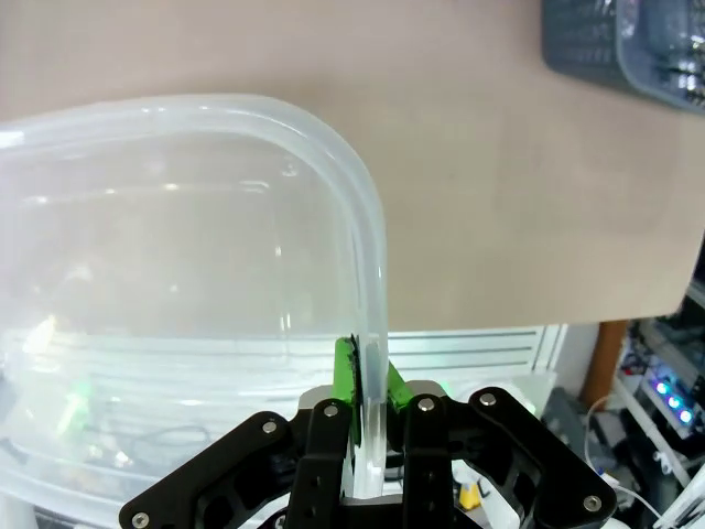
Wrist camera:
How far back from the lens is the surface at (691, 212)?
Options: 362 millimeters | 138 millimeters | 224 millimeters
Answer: 362 millimeters
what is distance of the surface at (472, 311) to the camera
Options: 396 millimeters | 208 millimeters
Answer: 396 millimeters
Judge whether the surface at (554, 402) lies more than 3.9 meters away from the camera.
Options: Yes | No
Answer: No
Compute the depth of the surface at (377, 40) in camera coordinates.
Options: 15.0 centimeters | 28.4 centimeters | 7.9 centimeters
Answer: 28.4 centimeters
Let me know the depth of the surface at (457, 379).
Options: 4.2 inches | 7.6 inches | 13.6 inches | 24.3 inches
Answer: 24.3 inches
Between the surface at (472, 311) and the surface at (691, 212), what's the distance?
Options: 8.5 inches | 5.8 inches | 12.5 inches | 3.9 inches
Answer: 12.5 inches
